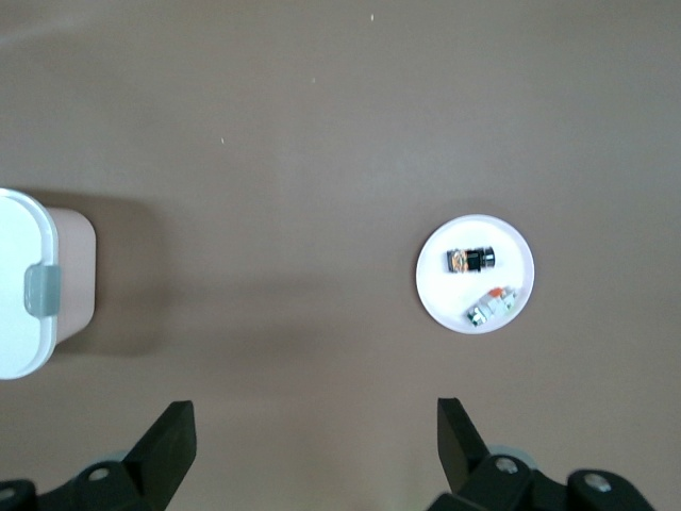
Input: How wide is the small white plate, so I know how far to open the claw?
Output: That'd be about 18.7cm.
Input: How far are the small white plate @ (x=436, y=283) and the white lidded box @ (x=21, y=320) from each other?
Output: Just about 56.5cm.
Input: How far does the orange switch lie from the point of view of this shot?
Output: It's about 63.4cm away.
